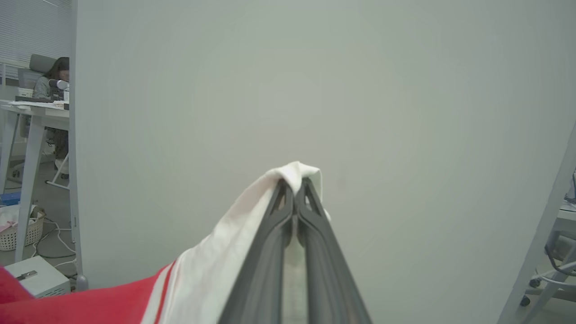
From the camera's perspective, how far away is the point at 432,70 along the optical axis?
433 millimetres

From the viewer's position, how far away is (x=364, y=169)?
0.48 m

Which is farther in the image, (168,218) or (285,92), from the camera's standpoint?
(168,218)

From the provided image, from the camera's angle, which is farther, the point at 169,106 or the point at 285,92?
the point at 169,106

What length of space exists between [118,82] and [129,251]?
1.614 feet

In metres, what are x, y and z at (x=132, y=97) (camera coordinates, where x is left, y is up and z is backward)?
(0.409, 0.170, -0.575)

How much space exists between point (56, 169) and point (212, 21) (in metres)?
2.98

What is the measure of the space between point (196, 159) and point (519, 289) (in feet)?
2.58

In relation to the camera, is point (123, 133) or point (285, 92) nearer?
point (285, 92)

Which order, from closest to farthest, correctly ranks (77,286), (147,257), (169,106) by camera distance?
(169,106)
(147,257)
(77,286)

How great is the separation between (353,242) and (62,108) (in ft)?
3.45

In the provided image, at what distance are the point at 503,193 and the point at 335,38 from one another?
1.531 ft

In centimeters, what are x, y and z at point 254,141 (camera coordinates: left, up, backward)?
(7.8, 4.8, -52.2)

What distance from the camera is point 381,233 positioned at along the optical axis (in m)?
0.48

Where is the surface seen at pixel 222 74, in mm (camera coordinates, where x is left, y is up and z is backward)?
(152, 204, -518)

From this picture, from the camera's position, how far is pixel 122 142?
60.1 cm

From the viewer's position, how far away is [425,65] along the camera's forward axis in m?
0.43

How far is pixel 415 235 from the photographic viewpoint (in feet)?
1.54

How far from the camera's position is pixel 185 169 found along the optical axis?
56.9cm

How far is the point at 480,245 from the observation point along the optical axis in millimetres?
445

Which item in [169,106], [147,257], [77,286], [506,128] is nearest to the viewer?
[506,128]

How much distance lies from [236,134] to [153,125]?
235 mm

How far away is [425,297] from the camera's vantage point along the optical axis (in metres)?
0.48
